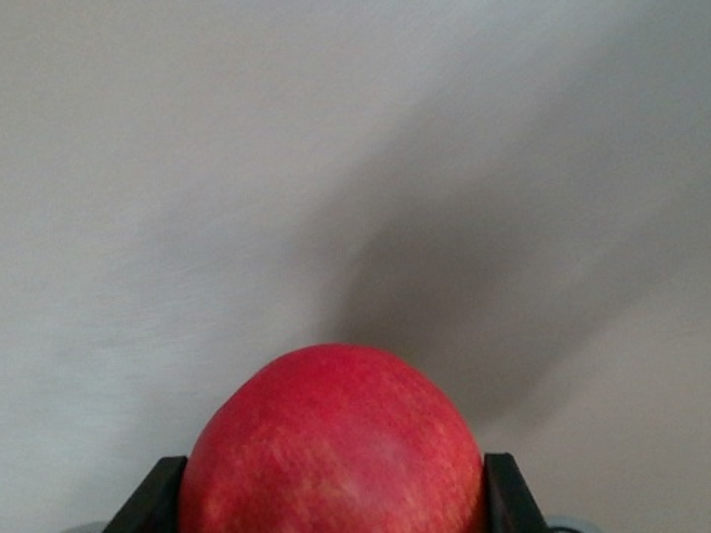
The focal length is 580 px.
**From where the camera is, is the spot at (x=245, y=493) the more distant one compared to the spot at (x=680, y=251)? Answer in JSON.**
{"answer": false}

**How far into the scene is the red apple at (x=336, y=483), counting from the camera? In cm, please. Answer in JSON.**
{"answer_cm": 11.9}

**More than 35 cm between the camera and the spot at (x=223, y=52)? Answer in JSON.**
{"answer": false}

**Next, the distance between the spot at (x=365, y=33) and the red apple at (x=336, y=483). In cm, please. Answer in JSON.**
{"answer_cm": 13.3}

